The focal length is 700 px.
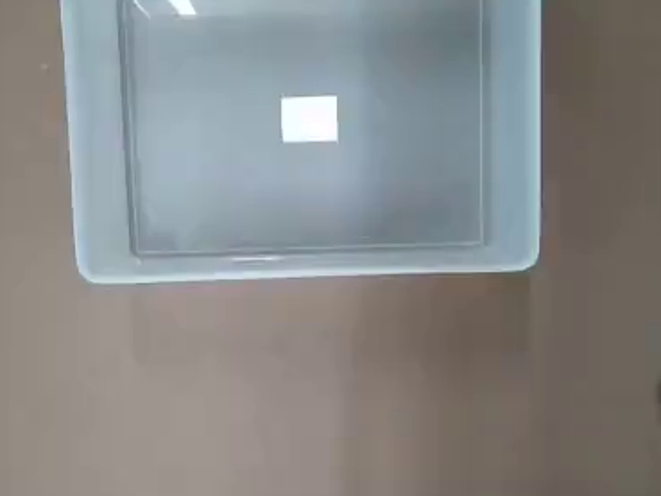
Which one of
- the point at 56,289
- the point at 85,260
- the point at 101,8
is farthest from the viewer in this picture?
the point at 56,289

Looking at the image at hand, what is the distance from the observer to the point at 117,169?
1.795 feet

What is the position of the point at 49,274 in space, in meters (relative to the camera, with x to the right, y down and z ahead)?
(-0.238, 0.023, 0.578)

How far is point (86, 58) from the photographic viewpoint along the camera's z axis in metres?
0.49

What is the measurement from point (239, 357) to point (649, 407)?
35.2 centimetres

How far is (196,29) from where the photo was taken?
0.58 metres

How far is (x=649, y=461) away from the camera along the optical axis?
593 mm

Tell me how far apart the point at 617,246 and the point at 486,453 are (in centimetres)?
20.6

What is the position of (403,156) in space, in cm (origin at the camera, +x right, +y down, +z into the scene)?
(6.0, -7.4, 58.4)

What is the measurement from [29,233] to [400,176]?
1.030ft

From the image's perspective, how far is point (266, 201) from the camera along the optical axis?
22.91 inches

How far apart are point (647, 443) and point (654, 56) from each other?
322 mm

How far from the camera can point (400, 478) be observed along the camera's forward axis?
58.7cm

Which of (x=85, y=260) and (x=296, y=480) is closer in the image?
(x=85, y=260)

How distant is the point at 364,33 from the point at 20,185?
311 mm

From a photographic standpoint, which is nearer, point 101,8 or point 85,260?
point 85,260

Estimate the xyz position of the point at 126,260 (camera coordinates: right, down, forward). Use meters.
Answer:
(-0.162, 0.010, 0.545)

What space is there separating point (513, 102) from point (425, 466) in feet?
1.00

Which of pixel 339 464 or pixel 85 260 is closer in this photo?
pixel 85 260

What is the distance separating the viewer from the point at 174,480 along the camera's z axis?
583mm

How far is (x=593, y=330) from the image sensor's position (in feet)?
1.93

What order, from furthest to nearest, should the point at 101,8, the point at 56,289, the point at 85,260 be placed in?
the point at 56,289 → the point at 101,8 → the point at 85,260

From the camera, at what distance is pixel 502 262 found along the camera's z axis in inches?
19.12
